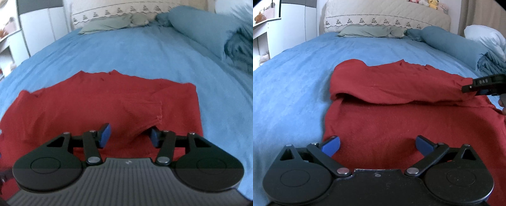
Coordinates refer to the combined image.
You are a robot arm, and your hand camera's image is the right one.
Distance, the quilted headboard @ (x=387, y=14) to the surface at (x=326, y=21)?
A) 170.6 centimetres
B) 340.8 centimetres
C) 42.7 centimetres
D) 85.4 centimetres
D
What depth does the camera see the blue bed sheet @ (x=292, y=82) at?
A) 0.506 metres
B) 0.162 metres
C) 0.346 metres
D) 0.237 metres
D
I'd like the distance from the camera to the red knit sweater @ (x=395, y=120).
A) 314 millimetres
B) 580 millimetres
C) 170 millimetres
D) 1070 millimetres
C
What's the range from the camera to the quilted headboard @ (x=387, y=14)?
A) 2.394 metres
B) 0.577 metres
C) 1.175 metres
C
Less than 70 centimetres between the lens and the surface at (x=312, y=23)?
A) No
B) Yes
A
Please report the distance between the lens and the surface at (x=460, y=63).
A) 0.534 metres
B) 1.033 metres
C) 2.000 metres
A
